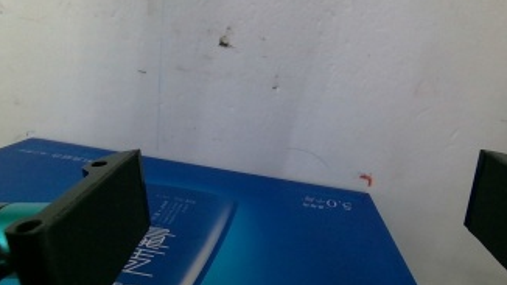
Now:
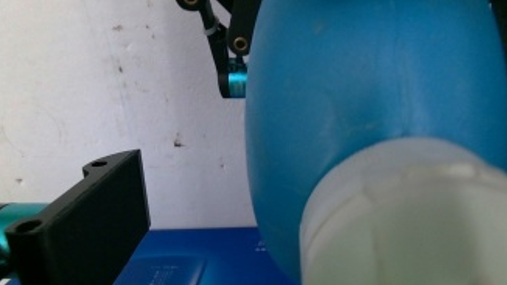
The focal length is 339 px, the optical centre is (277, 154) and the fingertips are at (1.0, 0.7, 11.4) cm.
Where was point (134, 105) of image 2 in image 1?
out of view
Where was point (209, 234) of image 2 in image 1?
[236, 177]
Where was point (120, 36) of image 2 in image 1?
out of view
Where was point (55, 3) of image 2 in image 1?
out of view
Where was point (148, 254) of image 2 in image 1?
[153, 181]
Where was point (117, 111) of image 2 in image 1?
out of view
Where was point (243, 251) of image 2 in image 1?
[286, 203]
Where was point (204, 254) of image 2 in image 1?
[233, 196]
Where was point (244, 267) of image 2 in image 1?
[292, 220]
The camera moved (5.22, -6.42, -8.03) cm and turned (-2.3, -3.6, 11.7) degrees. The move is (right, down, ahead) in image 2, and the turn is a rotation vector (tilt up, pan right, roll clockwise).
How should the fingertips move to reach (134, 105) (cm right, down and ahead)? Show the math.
In image 1: out of view, so can't triangulate
Depth ≈ 28.3 cm
Right of the camera = (x − centre x) × depth / focal length = (134 − 277) × 28.3 / 339 = -11.9 cm
Down from the camera = (y − centre y) × depth / focal length = (105 − 154) × 28.3 / 339 = -4.1 cm
Offset = (right, down, depth) − fingertips = (-11.9, -4.1, 28.3) − (1.0, 0.7, 11.4) = (-12.9, -4.8, 16.9) cm
Is that point where the fingertips would close? no
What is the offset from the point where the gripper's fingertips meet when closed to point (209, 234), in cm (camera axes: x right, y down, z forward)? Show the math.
In image 1: (236, 177)
Lens distortion: small
Without the rotation = (236, 177) rotated by (2.3, 3.6, -11.7) degrees = (261, 169)
Disparity in y = 169 − 234 = -65 px
Pixels from centre = 169 − 154 = 15 px
Depth = (focal length × move down − pixels from centre × move ahead) / disparity = (339 × (-6.42) − 15 × (-8.03)) / (-65) = (-2176.38 − (-120.45)) / (-65) = -2055.93 / (-65) = 31.6 cm
Right of the camera = (x − centre x) × depth / focal length = (209 − 277) × 31.6 / 339 = -6.3 cm
Down from the camera = (y − centre y) × depth / focal length = (234 − 154) × 31.6 / 339 = 7.5 cm
Offset = (right, down, depth) − fingertips = (-6.3, 7.5, 31.6) − (1.0, 0.7, 11.4) = (-7.3, 6.8, 20.2) cm
Is that point where the fingertips would close? no
